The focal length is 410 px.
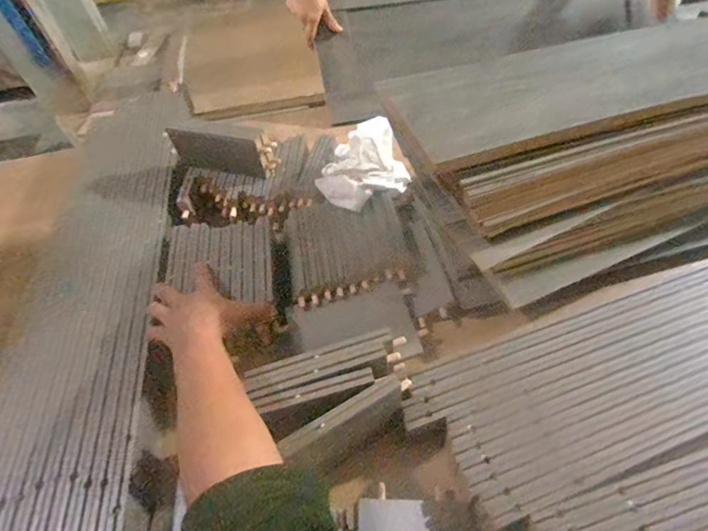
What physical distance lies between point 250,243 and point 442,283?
27.6 cm

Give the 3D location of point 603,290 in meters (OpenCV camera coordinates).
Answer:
(0.350, 0.035, 0.544)

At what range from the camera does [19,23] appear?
1.736 meters

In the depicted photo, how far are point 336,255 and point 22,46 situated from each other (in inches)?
79.23

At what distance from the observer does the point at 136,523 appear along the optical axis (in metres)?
0.421

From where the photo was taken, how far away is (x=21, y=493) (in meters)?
0.425

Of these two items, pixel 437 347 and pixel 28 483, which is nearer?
pixel 28 483

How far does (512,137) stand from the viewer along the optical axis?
38.9 centimetres

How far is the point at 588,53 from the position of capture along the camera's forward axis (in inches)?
18.09

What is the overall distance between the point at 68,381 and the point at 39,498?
121 millimetres

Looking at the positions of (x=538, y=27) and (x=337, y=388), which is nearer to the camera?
(x=337, y=388)

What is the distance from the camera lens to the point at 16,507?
16.44 inches

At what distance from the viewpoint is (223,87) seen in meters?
2.024

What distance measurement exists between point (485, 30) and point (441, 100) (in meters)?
0.576

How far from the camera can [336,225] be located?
60.4 cm

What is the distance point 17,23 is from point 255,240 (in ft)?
6.242

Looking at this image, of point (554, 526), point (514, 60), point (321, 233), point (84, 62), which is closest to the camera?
point (554, 526)

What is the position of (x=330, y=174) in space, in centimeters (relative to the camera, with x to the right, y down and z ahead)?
(-3.2, -13.7, 61.0)

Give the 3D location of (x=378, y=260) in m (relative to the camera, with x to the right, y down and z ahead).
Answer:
(0.037, -0.008, 0.572)

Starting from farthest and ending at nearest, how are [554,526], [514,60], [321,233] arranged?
[321,233] > [514,60] > [554,526]

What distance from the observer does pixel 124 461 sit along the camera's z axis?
44.3 centimetres

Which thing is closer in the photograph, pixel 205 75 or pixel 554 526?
pixel 554 526

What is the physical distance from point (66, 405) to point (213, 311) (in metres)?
0.197
